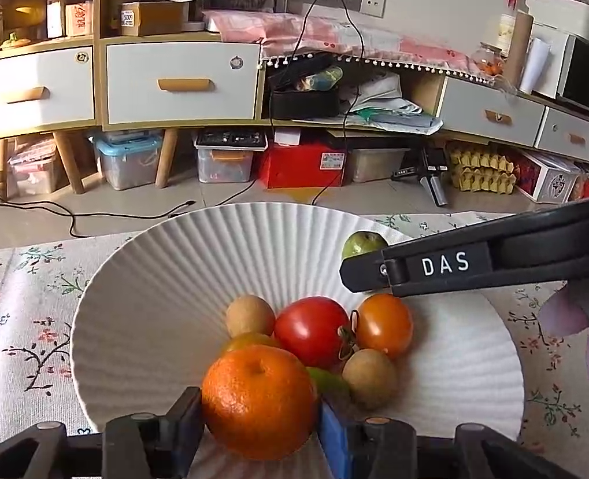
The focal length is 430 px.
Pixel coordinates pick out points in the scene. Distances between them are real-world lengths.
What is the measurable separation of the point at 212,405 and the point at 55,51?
970 mm

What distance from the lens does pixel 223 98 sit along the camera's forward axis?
1000 millimetres

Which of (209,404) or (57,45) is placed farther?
(57,45)

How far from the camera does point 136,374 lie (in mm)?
162

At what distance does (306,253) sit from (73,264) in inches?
5.99

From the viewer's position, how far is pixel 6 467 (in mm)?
64

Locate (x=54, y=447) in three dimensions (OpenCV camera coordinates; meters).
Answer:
(-0.051, 0.043, 0.073)

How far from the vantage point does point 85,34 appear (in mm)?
876

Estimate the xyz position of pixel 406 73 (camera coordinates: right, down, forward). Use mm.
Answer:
(346, -516, 1227)

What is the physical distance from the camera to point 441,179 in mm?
1385

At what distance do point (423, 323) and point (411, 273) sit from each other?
0.273 feet

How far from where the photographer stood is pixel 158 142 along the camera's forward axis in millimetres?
1051

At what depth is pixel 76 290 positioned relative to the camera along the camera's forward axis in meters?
0.237

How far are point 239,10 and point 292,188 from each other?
21.54 inches

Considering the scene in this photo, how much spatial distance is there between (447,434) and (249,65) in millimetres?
967

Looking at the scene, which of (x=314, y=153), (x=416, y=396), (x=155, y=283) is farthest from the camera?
(x=314, y=153)

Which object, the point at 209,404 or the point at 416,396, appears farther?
the point at 416,396

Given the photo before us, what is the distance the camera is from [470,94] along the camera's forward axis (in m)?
1.177

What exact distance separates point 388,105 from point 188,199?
0.602 metres

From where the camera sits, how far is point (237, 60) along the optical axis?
0.957 metres

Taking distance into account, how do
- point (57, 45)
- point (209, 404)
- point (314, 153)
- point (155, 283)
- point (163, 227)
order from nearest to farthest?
point (209, 404) → point (155, 283) → point (163, 227) → point (57, 45) → point (314, 153)

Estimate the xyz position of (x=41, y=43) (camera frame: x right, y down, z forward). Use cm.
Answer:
(-55.6, -47.2, 79.0)

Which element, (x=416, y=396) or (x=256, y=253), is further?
(x=256, y=253)
